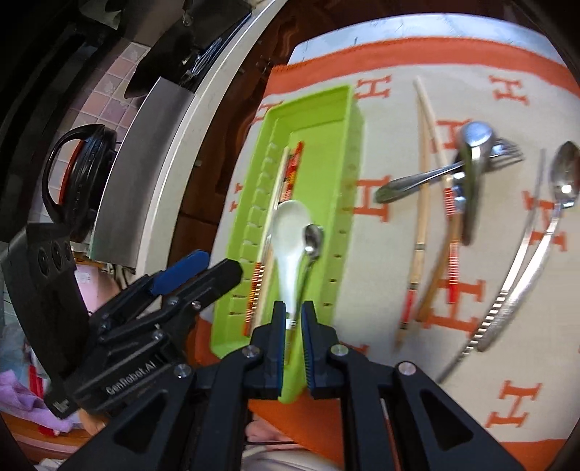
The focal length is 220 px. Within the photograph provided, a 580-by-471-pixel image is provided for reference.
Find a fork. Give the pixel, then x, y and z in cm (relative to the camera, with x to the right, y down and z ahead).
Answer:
(416, 181), at (10.6, -5.8, 16.1)

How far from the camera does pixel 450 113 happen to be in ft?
0.473

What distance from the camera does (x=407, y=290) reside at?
0.507 feet

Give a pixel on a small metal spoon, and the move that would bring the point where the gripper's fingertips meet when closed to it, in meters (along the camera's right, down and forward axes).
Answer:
(314, 237), offset (0.020, -0.048, 0.072)

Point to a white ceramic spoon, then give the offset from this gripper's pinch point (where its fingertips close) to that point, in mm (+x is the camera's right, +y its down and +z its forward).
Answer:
(290, 232), offset (-1, -53, 84)

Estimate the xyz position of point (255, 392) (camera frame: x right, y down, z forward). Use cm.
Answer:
(-1.2, 5.0, 6.6)

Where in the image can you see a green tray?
(315, 97)

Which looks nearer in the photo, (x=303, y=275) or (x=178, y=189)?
(x=303, y=275)

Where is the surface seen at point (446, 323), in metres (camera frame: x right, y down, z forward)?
(0.117, 0.055, 0.130)

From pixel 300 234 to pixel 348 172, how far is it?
74 mm

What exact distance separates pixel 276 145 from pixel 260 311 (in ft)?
0.651

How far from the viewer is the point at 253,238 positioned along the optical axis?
0.808ft

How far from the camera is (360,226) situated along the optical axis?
192 millimetres

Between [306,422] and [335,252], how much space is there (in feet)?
0.583

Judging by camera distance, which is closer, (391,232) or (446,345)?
(446,345)

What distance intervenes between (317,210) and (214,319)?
0.521 feet

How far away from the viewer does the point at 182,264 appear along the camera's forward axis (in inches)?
6.78

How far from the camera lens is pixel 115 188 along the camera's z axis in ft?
0.872

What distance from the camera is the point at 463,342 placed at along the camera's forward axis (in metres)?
0.117

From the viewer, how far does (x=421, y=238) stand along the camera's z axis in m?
0.154

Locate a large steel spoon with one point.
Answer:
(474, 144)

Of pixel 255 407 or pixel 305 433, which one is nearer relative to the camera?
pixel 305 433
